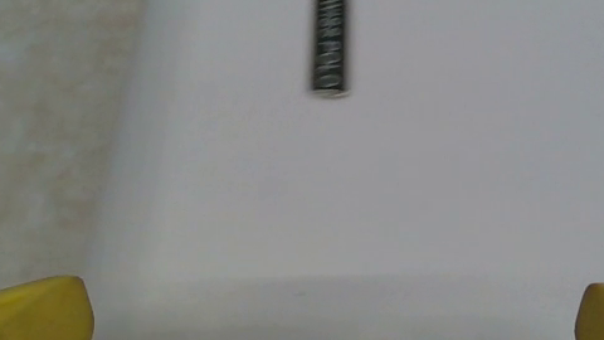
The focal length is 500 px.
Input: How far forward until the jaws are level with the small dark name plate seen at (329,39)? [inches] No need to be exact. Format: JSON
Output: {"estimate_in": 5}
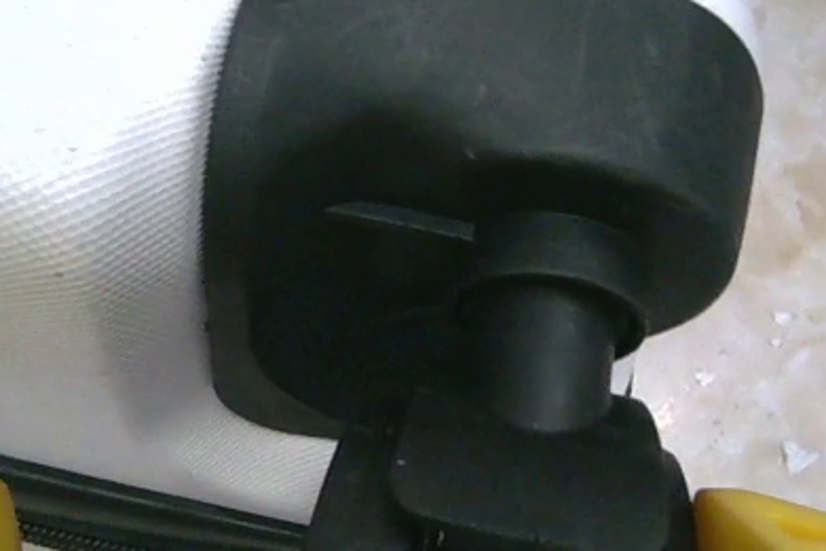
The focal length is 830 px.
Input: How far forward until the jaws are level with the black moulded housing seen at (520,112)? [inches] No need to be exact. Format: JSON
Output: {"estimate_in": 1}
